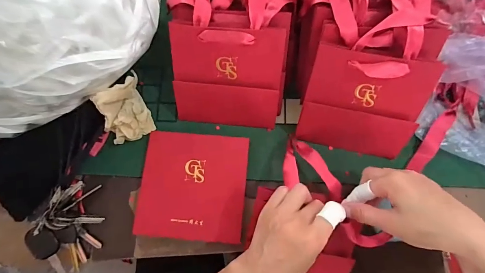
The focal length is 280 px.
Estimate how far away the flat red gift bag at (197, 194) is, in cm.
38.4
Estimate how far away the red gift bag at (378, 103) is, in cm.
35.8
